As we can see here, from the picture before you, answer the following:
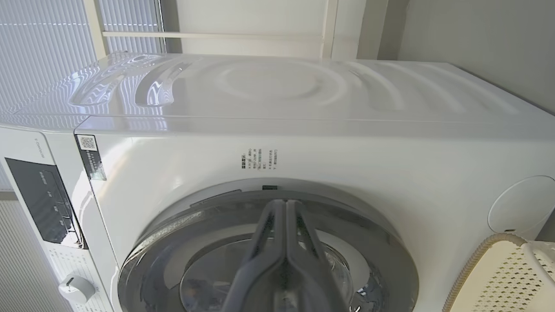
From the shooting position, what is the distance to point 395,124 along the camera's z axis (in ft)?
1.338

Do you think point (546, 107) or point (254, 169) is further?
point (546, 107)

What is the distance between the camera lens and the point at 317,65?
0.640 meters

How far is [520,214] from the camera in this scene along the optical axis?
448 millimetres

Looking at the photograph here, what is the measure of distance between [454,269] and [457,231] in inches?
3.47

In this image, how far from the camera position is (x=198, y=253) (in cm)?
44.2

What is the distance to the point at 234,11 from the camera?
104.8cm

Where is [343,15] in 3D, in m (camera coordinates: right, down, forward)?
(0.226, -0.482, 1.078)

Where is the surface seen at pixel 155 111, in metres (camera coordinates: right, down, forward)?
(-0.163, -0.060, 0.422)

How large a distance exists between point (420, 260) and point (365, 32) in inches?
33.09

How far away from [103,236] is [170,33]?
813mm

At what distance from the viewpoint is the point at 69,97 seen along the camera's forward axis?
1.474 ft

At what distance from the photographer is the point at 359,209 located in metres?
0.389

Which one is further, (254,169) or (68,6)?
(68,6)

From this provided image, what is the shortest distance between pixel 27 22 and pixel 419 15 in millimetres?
1229

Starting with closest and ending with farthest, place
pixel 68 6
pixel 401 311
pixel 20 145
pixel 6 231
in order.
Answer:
1. pixel 20 145
2. pixel 401 311
3. pixel 68 6
4. pixel 6 231

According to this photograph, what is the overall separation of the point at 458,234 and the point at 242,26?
910 millimetres

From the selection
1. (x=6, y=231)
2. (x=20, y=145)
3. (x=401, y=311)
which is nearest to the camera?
(x=20, y=145)

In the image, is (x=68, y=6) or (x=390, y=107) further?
(x=68, y=6)

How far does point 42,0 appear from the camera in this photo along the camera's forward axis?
3.197 ft

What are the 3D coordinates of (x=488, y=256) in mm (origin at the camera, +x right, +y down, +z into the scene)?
(311, 148, 457)

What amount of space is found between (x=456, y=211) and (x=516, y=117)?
0.157 m

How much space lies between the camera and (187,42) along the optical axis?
1085 mm
